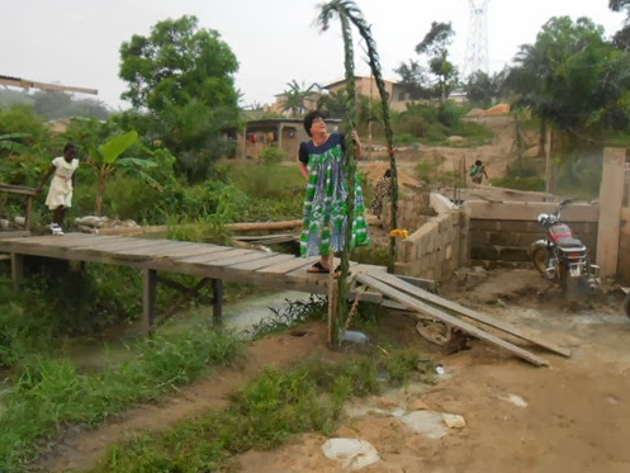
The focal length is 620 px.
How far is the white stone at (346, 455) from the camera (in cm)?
346.7
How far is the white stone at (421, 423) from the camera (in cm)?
389.9
